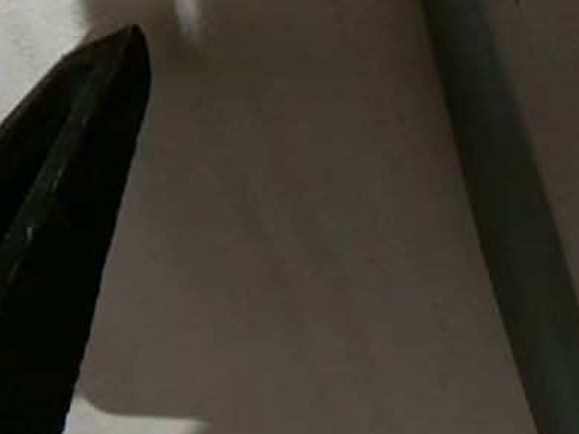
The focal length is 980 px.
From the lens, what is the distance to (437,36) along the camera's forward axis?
11.9 cm

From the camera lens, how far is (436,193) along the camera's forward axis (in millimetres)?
110

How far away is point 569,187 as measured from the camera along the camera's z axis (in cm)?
11.0

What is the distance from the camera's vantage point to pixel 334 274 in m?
0.108

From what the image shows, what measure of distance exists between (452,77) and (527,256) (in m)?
0.027

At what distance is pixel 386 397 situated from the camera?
0.382 ft

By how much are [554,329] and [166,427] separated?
48 millimetres

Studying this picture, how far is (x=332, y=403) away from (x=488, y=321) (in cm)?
2.2

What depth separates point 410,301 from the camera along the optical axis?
0.109 meters

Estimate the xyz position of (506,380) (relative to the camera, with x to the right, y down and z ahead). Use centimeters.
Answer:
(2.5, 1.9, 11.3)

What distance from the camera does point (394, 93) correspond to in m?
0.125

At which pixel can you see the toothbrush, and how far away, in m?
(464, 65), 0.119 m

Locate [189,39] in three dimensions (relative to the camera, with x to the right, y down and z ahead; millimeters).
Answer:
(-12, -22, 123)

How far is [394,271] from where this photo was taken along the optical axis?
4.22 inches
